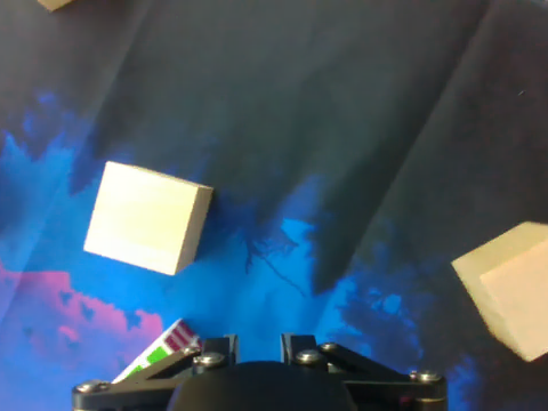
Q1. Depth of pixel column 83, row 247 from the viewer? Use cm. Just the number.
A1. 38.9

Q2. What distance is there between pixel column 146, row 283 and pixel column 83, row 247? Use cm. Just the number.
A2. 5.5

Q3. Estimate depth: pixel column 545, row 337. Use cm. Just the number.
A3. 30.6

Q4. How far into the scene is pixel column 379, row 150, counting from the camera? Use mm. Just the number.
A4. 366

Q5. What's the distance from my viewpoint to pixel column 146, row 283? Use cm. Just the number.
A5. 38.7

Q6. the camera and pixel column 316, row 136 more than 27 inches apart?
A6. no

